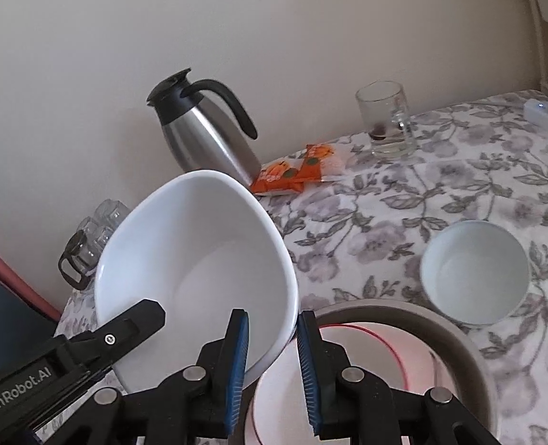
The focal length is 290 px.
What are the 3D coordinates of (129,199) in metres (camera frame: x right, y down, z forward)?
(-0.405, -0.070, 0.755)

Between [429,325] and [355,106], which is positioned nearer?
[429,325]

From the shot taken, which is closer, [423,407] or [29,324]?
[423,407]

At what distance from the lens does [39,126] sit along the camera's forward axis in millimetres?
598

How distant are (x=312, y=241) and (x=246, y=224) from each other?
28.4 cm

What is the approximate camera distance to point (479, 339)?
0.720ft

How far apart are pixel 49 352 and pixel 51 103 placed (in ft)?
2.57

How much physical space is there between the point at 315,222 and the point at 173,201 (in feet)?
1.01

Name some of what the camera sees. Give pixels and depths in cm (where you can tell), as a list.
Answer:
- grey plate [468,363]: 16.8 cm
- red-rimmed plate [369,351]: 18.5 cm
- glass mug [390,119]

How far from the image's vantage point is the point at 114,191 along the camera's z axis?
2.424 ft

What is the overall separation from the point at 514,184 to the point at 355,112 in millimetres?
348

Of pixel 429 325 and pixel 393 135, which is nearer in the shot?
pixel 429 325

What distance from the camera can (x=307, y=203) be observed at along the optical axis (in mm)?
476

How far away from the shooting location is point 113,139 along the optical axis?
63.3 centimetres

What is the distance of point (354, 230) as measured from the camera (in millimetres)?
393

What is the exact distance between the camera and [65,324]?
0.59 metres

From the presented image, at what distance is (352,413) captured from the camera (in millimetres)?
64

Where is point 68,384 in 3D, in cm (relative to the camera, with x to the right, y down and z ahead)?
(-7.4, 5.7, 7.5)
